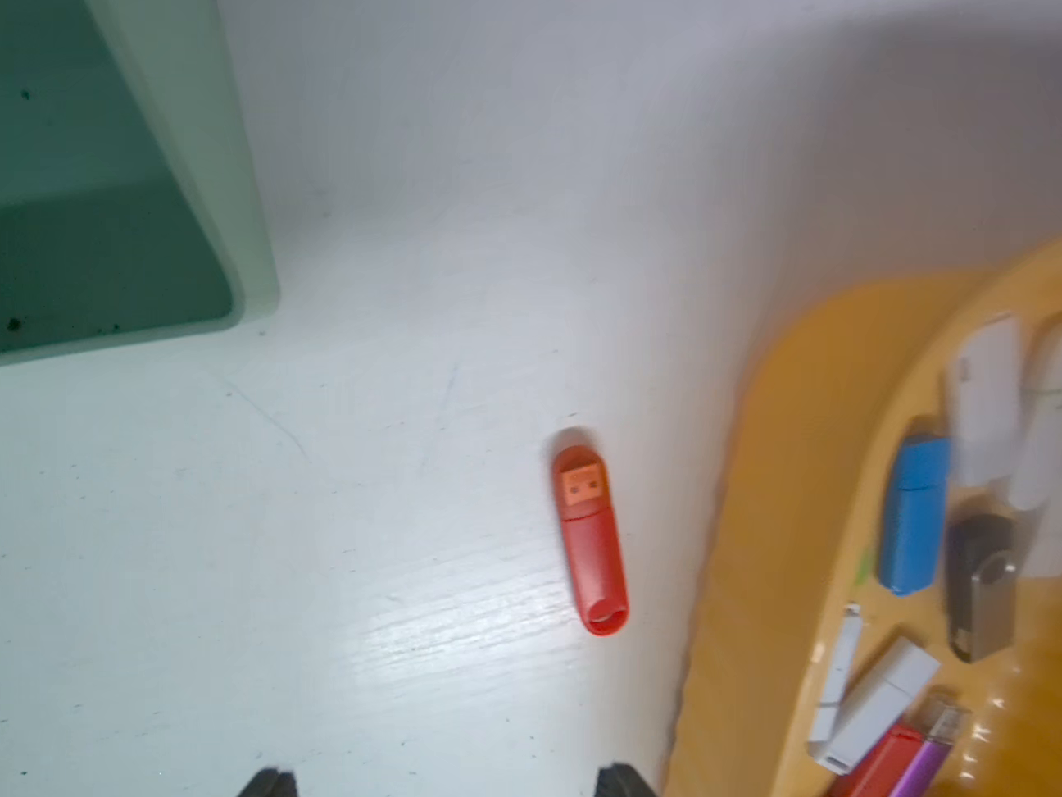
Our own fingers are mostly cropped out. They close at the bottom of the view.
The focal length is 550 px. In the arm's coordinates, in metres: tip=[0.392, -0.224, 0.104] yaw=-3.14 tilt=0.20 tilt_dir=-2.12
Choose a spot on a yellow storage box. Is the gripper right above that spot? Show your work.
Yellow storage box: at (779, 473)
Where the gripper would land: (423, 557)
Offset right in the picture ≈ 0.096 m
Offset up in the picture ≈ 0.034 m
Picture right, in the arm's axes = (cos(yaw), sin(yaw)) = (cos(-3.14), sin(-3.14)) = (-1.000, -0.002)
Picture up, in the arm's axes = (-sin(yaw), cos(yaw)) = (0.002, -1.000)
Move = offset right * picture right + offset up * picture up = 0.096 * (-1.000, -0.002) + 0.034 * (0.002, -1.000) = (-0.096, -0.034) m
Goal = tip + move = (0.392, -0.224) + (-0.096, -0.034) = (0.296, -0.258) m
Length of the move = sqrt((-0.096)^2 + (-0.034)^2) = 0.102 m
Lined up (within 0.02 m)? 0.102 >= 0.02, so no
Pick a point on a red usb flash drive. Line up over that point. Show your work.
Red usb flash drive: at (592, 541)
Where the gripper would land: (423, 557)
Offset right in the picture ≈ 0.054 m
Offset up in the picture ≈ 0.007 m
Picture right, in the arm's axes = (cos(yaw), sin(yaw)) = (cos(-3.14), sin(-3.14)) = (-1.000, -0.002)
Picture up, in the arm's axes = (-sin(yaw), cos(yaw)) = (0.002, -1.000)
Move = offset right * picture right + offset up * picture up = 0.054 * (-1.000, -0.002) + 0.007 * (0.002, -1.000) = (-0.054, -0.007) m
Goal = tip + move = (0.392, -0.224) + (-0.054, -0.007) = (0.338, -0.231) m
Length of the move = sqrt((-0.054)^2 + (-0.007)^2) = 0.054 m
Lined up before moving (within 0.02 m)? 0.054 >= 0.02, so no
